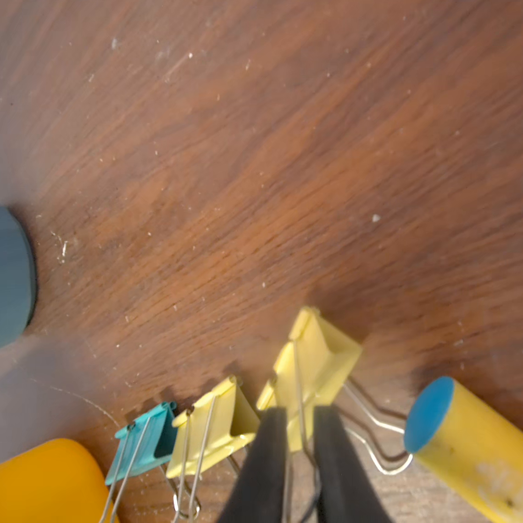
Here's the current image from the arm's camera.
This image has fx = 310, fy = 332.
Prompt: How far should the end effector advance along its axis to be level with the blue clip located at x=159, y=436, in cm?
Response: 3.8 cm

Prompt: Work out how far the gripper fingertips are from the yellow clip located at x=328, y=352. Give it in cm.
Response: 2.6 cm

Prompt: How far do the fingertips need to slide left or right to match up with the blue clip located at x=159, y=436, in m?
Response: left: 0.065 m

